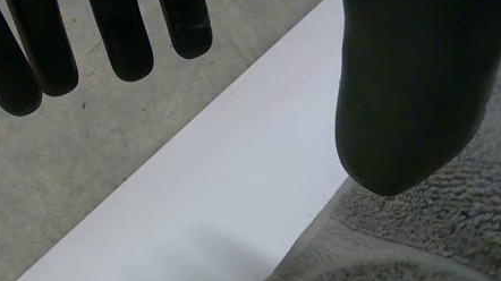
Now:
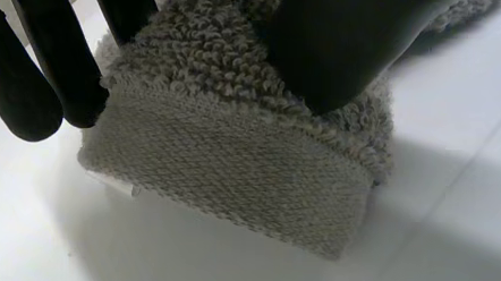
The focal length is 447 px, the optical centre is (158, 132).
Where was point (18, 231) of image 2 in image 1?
out of view
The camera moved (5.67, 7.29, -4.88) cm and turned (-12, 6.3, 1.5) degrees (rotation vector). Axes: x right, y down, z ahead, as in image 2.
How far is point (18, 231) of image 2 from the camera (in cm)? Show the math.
Match in image 1: out of view, so can't triangulate
Depth by eye ≈ 21.7 cm
